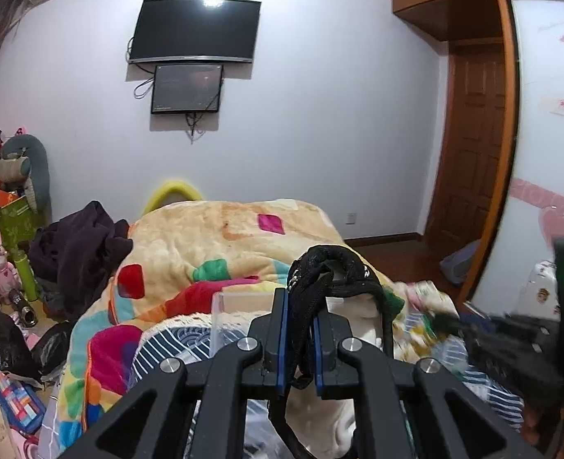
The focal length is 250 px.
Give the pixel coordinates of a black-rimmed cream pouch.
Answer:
(334,402)

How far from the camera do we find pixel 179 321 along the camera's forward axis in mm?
326

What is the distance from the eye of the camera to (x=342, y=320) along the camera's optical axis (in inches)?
3.58

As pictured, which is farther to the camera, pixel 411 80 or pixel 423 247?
pixel 423 247

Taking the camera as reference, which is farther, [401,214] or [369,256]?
[401,214]

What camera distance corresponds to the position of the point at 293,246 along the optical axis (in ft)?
2.31

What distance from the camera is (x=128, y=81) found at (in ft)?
3.52

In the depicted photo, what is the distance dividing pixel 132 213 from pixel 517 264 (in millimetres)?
2200

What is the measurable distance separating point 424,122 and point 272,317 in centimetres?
234.3

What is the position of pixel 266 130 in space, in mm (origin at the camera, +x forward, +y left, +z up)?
(1469, 102, 605)

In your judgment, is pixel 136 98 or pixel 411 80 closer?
pixel 136 98

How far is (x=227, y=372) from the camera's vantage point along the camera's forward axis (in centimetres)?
6.3

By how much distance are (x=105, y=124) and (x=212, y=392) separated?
161.5cm

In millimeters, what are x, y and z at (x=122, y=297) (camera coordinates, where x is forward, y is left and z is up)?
(513, 394, -162)

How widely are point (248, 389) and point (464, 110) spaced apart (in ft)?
7.81

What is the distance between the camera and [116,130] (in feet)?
3.81

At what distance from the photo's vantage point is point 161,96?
112.6 cm

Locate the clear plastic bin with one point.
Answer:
[235, 316]

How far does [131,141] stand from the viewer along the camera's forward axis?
4.013ft
